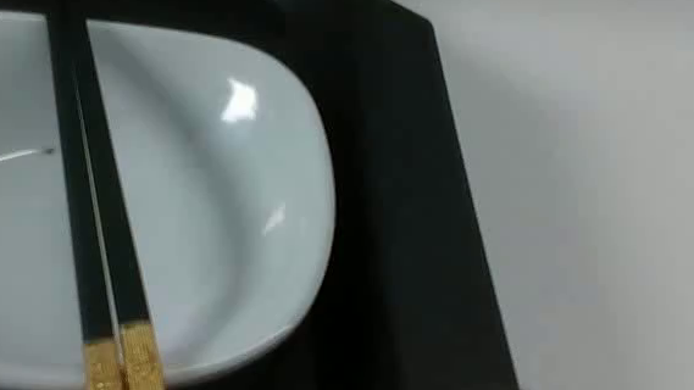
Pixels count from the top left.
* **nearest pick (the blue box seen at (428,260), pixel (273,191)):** can't see any blue box
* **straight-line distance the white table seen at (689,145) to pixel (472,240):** 12.8 cm
